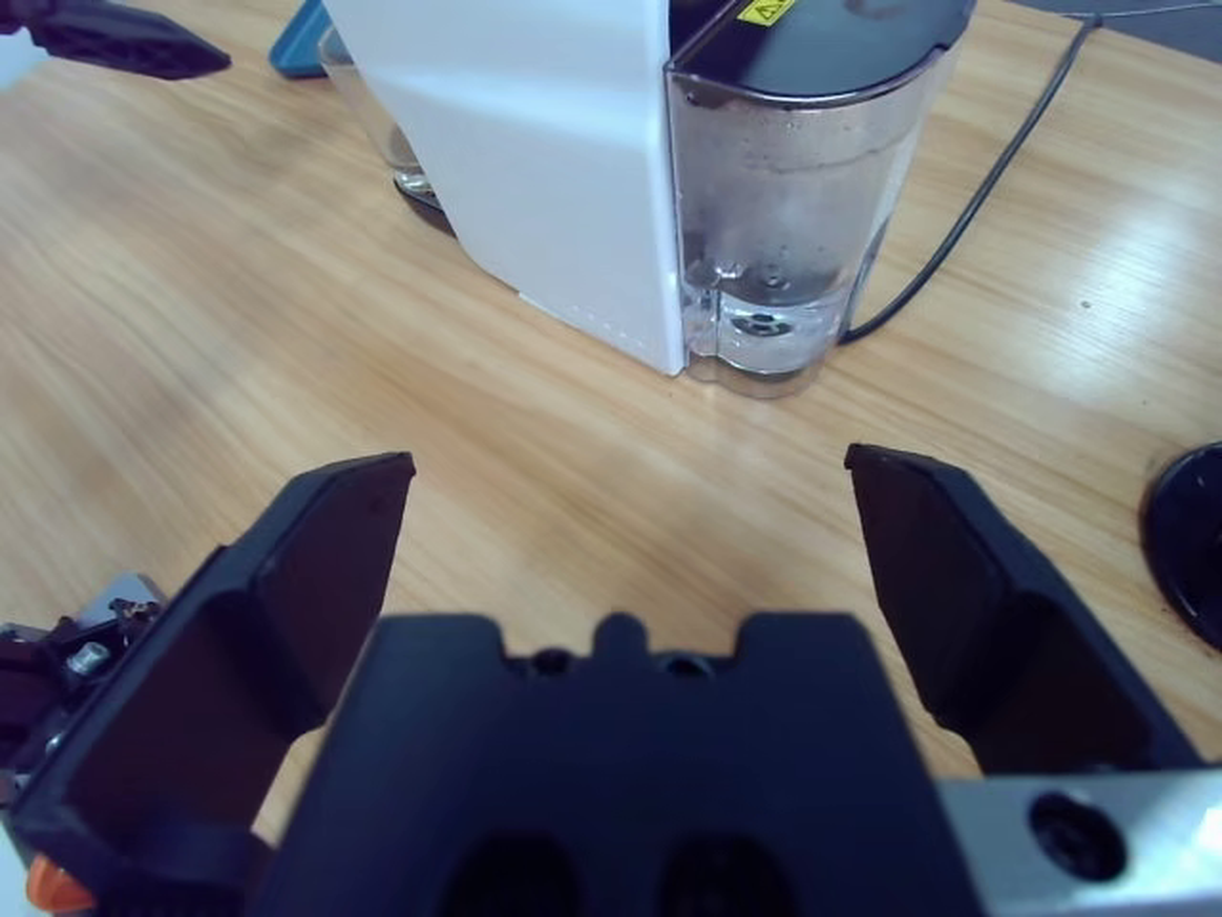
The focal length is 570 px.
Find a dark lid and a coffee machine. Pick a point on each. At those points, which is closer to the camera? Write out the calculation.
Dark lid: pixel (791, 48), depth ≈ 17.1 cm
Coffee machine: pixel (676, 172), depth ≈ 20.9 cm
Comparison: 17.1 < 20.9
Closer to the camera: dark lid
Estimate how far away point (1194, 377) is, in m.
0.28
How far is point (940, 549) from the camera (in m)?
0.09
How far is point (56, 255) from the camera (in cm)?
46.4
